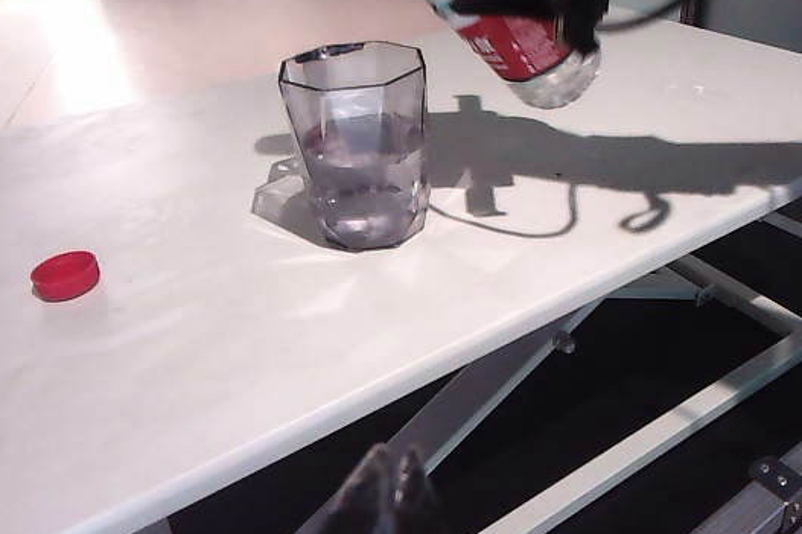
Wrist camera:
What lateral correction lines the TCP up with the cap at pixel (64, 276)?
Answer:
Left by 20.8cm.
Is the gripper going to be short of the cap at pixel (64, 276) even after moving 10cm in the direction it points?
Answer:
Yes.
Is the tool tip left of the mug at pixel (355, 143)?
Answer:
No.
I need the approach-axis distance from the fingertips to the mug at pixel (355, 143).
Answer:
27.3cm.
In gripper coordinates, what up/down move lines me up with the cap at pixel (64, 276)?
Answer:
Down by 13.9cm.
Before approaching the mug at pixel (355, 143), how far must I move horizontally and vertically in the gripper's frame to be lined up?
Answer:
Left by 5.1cm, down by 7.4cm.
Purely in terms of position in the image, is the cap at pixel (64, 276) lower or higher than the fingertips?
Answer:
Higher.
